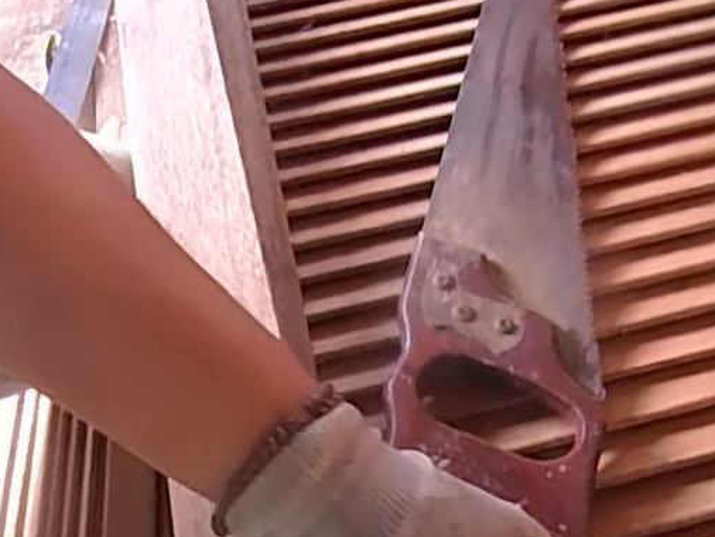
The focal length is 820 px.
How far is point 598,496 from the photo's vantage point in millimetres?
386

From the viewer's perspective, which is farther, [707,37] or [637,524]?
[707,37]

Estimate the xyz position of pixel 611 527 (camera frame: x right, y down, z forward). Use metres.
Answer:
(0.118, 0.120, 0.379)

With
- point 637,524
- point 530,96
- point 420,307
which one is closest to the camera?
point 637,524

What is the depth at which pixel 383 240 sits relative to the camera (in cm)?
48.7

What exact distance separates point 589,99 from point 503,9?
100 millimetres

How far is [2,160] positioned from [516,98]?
33.5 cm

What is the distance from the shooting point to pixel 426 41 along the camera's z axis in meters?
0.58

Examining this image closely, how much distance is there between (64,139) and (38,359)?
0.276 feet

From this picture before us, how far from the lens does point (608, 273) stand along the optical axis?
0.46 m

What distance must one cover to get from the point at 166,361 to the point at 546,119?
31.2 cm

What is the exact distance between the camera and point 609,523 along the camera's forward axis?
37.9 cm

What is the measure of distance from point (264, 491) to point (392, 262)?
21.5 cm

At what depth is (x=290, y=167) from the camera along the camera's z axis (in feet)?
1.73

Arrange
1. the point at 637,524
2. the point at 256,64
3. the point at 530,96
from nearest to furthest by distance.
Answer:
the point at 637,524, the point at 530,96, the point at 256,64

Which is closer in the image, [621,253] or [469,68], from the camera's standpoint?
[621,253]

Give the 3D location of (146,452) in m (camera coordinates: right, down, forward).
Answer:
(-0.079, 0.069, 0.316)

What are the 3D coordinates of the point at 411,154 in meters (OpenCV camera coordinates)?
(0.035, -0.073, 0.522)

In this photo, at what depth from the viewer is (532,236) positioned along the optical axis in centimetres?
45.4

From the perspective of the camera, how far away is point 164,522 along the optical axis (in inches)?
20.17

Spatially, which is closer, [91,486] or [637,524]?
[637,524]

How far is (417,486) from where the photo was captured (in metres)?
0.29
